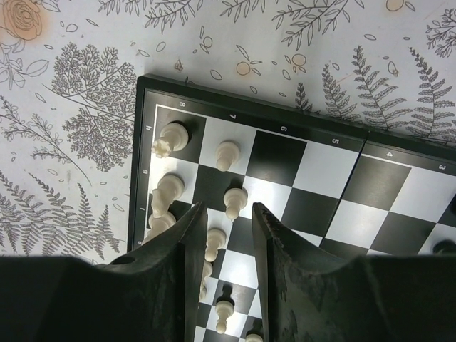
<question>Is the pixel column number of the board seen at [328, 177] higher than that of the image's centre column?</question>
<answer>yes</answer>
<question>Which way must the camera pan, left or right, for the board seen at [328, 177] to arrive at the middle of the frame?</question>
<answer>right</answer>
